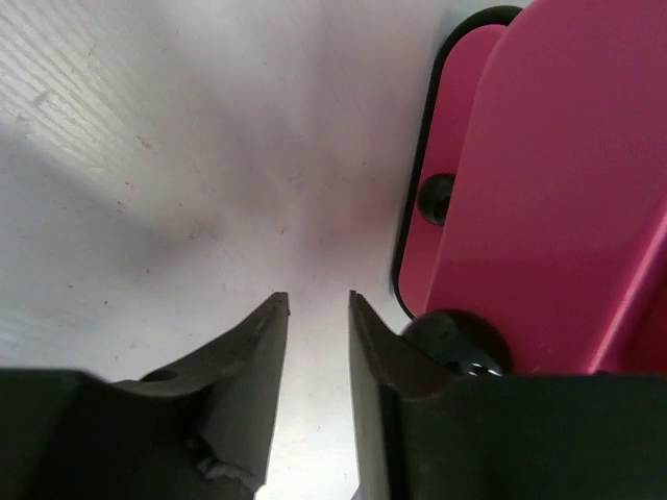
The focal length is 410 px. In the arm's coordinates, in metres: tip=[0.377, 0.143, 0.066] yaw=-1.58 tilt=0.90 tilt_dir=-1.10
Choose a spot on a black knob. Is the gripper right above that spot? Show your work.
Black knob: pixel (459, 339)
Spot straight below the gripper: (235, 256)
Gap right in the image ≈ -0.008 m, ignoring height (the point only appears right of the landing spot because of the viewpoint)
Gap up in the image ≈ 0.021 m, ignoring height (the point only appears below the landing spot because of the viewpoint)
Image right, in the arm's axes = (cos(yaw), sin(yaw)) = (cos(-1.58), sin(-1.58)) = (-0.009, -1.000)
Image up, in the arm's axes = (-sin(yaw), cos(yaw)) = (1.000, -0.009)
Move = gap right × image right + gap up × image up = -0.008 × (-0.009, -1.000) + 0.021 × (1.000, -0.009) = (0.021, 0.008) m
Goal = tip + move = (0.377, 0.143) + (0.021, 0.008) = (0.398, 0.151) m
Distance to move = √(0.021² + 0.008²) = 0.022 m
Lined up (within 0.02 m)? 0.022 ≥ 0.02, so no
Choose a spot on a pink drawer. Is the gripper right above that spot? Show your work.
Pink drawer: pixel (552, 156)
Spot straight below the gripper: (235, 256)
Gap right in the image ≈ 0.008 m
Gap up in the image ≈ 0.065 m
Image right, in the arm's axes = (cos(yaw), sin(yaw)) = (cos(-1.58), sin(-1.58)) = (-0.009, -1.000)
Image up, in the arm's axes = (-sin(yaw), cos(yaw)) = (1.000, -0.009)
Move = gap right × image right + gap up × image up = 0.008 × (-0.009, -1.000) + 0.065 × (1.000, -0.009) = (0.065, -0.009) m
Goal = tip + move = (0.377, 0.143) + (0.065, -0.009) = (0.442, 0.134) m
Distance to move = √(0.065² + (-0.009)²) = 0.066 m
Lined up (within 0.02 m)? 0.066 ≥ 0.02, so no
